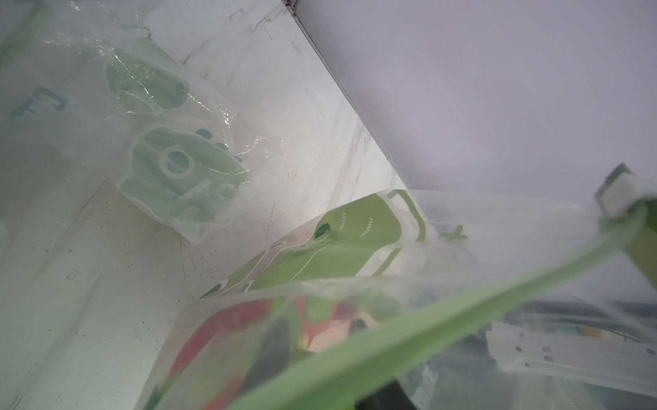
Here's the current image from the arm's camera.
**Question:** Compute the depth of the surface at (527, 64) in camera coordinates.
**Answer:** About 40.8 cm.

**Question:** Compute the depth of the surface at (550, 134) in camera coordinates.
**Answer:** About 43.6 cm.

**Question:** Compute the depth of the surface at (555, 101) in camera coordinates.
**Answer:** About 41.0 cm.

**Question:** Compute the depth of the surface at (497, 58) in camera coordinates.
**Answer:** About 42.9 cm.

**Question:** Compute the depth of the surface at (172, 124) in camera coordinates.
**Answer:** About 35.0 cm.

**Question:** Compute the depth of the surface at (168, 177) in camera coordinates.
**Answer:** About 32.7 cm.

